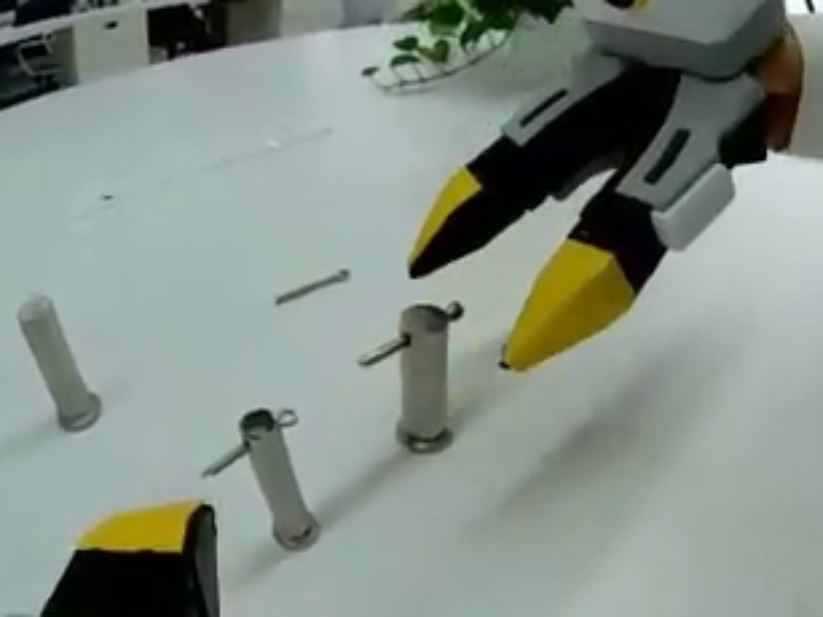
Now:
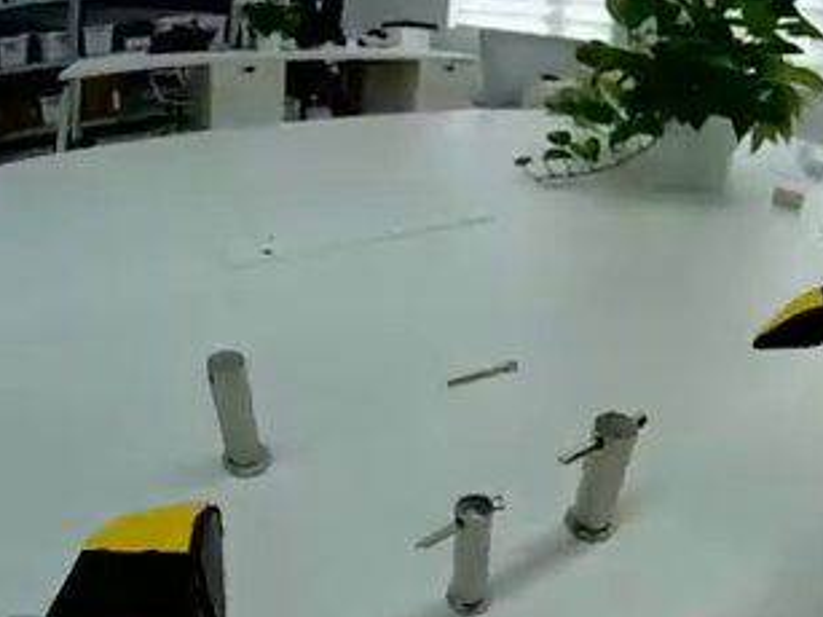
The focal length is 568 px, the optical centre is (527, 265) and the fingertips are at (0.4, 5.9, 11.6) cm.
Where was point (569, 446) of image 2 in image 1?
[373, 347]
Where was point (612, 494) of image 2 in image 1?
[439, 397]
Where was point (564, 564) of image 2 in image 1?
[399, 480]
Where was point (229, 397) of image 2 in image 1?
[45, 349]
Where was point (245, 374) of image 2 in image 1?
[57, 322]
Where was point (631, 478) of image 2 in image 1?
[456, 376]
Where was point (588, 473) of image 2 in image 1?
[405, 376]
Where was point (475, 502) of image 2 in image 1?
[259, 419]
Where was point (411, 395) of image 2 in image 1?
[238, 319]
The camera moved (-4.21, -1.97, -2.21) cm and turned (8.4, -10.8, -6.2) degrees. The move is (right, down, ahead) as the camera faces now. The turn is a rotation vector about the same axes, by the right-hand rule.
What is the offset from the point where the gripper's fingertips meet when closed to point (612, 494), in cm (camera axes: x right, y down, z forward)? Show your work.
In image 1: (439, 397)
Lens distortion: too large to triangulate
Depth ~ 24.3 cm
Right of the camera ~ 3.9 cm
Down from the camera ~ 10.5 cm
From the fingertips = (right, down, depth) - fingertips = (3.9, 10.5, 24.3) - (0.4, 5.9, 11.6) = (3.5, 4.6, 12.7) cm
If I closed now, would that point be between the fingertips? no
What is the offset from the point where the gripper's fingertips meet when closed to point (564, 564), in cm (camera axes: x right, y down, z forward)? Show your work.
In image 1: (399, 480)
Lens distortion: too large to triangulate
Depth ~ 23.6 cm
Right of the camera ~ 1.7 cm
Down from the camera ~ 13.8 cm
From the fingertips = (right, down, depth) - fingertips = (1.7, 13.8, 23.6) - (0.4, 5.9, 11.6) = (1.3, 7.9, 12.0) cm
If I closed now, would that point be between the fingertips? no
